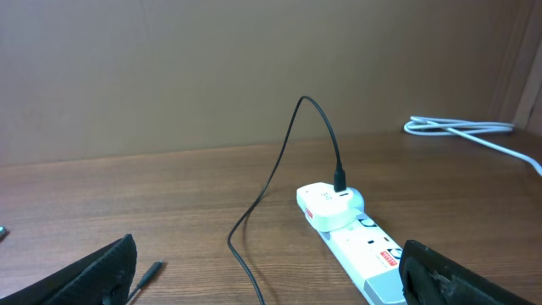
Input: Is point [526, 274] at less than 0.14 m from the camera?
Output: No.
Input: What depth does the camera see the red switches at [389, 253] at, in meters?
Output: 0.286
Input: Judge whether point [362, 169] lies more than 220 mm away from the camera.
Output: Yes.
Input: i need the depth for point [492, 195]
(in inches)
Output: 15.5
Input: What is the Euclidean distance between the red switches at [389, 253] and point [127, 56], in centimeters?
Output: 57.4
